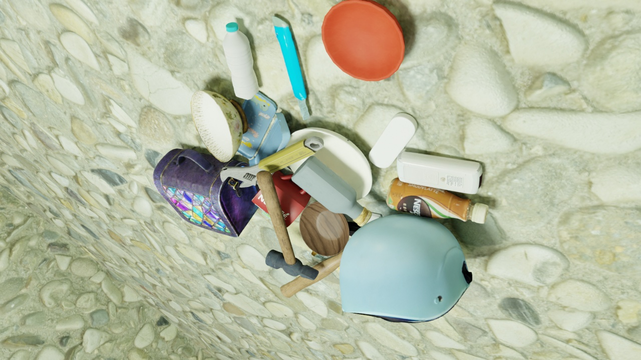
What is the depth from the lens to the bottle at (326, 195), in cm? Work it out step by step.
Edges: (299, 166), (368, 221)
Real size across the line of sight ≈ 16.5 cm
Size in pixels = √((368 - 299)² + (221 - 166)²) = 88 px
Focal length ≈ 460 px
Distance = focal length · real size / size in pixels = 460 · 16.5 / 88 = 86.2 cm
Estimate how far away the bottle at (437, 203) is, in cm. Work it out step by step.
Edges: (387, 192), (486, 218)
Real size across the line of sight ≈ 17.5 cm
Size in pixels = √((486 - 387)² + (218 - 192)²) = 102 px
Distance = focal length · real size / size in pixels = 460 · 17.5 / 102 = 78.9 cm
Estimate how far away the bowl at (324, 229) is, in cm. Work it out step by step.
Edges: (321, 204), (321, 255)
Real size across the line of sight ≈ 10.9 cm
Size in pixels = 255 - 204 = 51 px
Distance = focal length · real size / size in pixels = 460 · 10.9 / 51 = 98.3 cm
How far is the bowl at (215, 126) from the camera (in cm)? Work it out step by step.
Edges: (195, 91), (230, 160)
Real size across the line of sight ≈ 14.9 cm
Size in pixels = √((230 - 195)² + (160 - 91)²) = 77 px
Distance = focal length · real size / size in pixels = 460 · 14.9 / 77 = 89.0 cm
